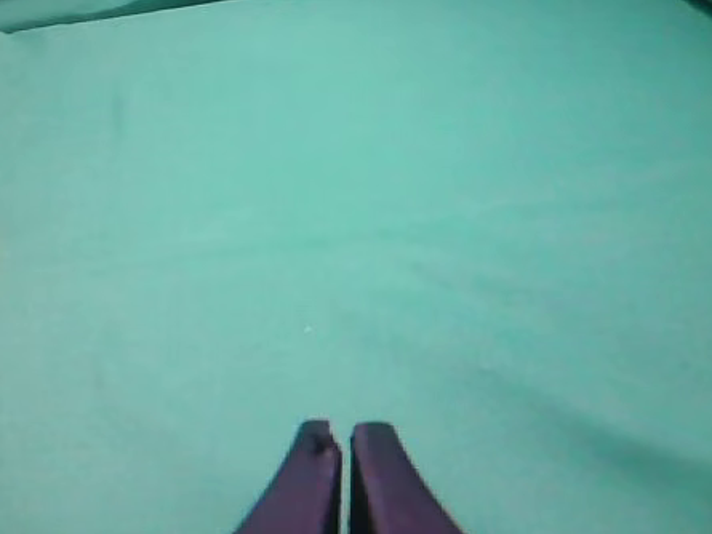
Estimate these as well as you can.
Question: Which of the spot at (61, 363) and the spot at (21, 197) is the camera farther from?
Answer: The spot at (21, 197).

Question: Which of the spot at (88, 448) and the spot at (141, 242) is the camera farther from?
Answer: The spot at (141, 242).

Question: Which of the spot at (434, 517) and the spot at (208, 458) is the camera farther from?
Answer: The spot at (208, 458).

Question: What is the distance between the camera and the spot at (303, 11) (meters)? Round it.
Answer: 0.59 meters.

